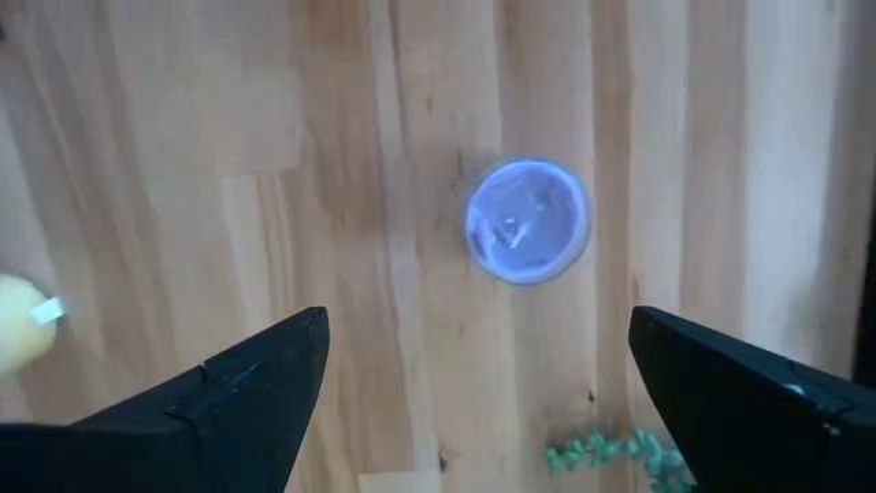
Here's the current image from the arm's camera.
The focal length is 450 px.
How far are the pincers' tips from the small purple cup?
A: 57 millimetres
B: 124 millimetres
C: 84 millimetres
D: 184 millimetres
C

